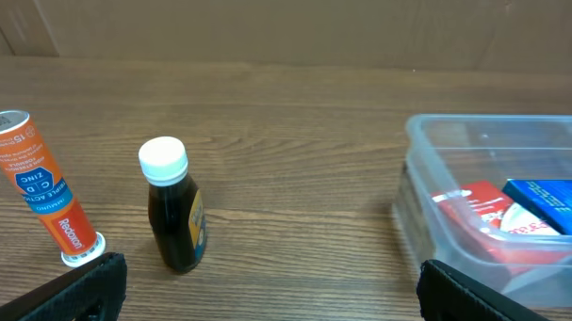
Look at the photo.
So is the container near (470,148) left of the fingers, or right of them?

right

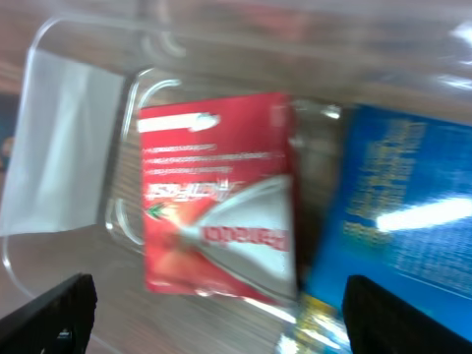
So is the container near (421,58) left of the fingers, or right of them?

right

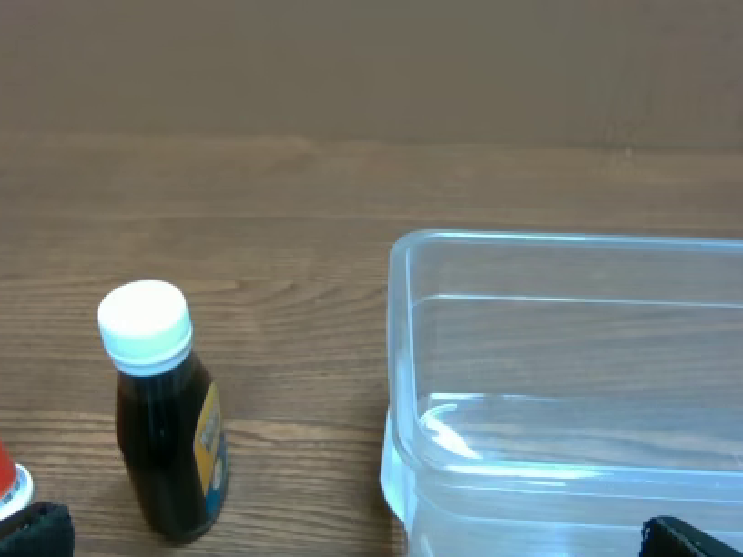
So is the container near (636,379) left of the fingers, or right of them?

right

